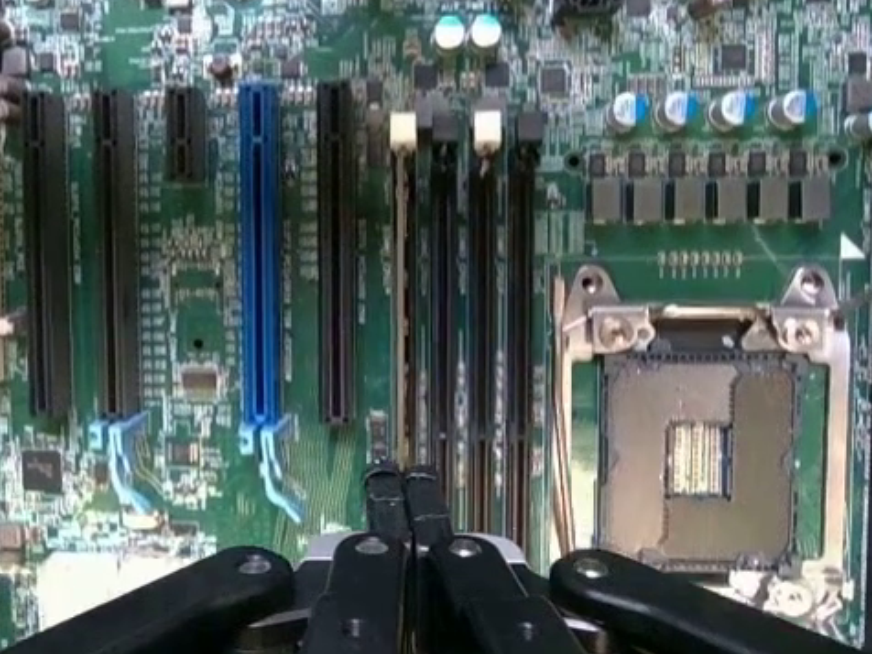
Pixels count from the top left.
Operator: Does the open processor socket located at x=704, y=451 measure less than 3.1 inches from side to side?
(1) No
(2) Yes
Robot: (2) Yes
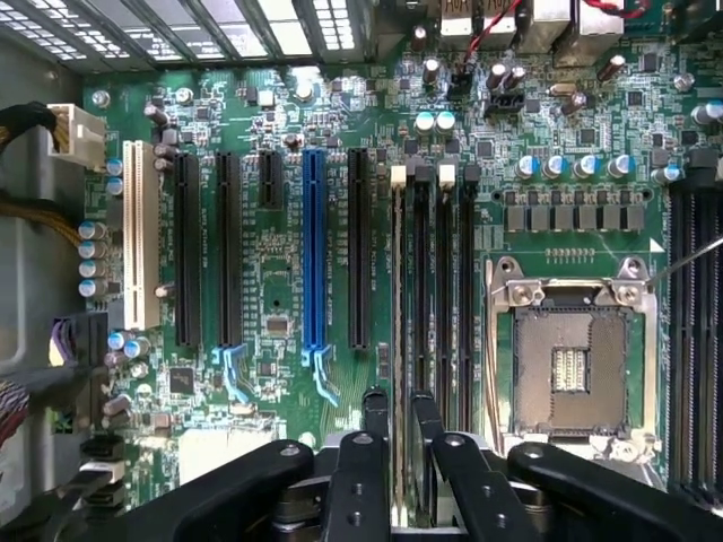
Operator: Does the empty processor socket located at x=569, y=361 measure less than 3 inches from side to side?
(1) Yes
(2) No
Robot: (1) Yes
